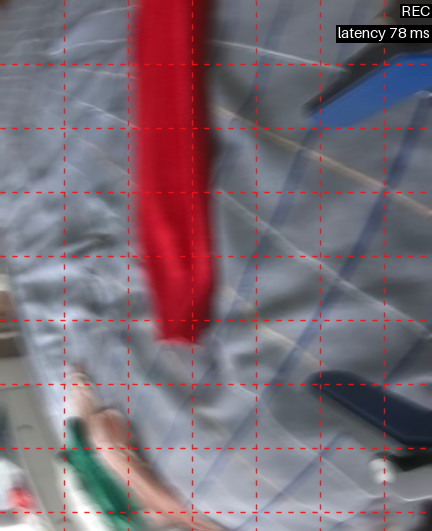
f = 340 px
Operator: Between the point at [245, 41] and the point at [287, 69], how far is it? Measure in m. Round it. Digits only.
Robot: 0.04
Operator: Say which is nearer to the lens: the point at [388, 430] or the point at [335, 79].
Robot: point at [388, 430]
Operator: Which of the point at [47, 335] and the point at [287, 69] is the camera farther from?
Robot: point at [47, 335]
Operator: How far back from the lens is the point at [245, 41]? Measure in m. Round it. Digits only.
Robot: 0.18
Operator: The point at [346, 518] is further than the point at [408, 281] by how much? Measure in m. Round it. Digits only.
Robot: 0.03
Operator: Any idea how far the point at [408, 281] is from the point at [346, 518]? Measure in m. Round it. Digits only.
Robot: 0.15
